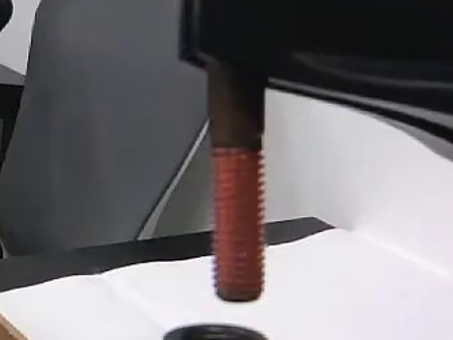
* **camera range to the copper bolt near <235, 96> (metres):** 0.103
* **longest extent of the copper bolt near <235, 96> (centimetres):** 3.7
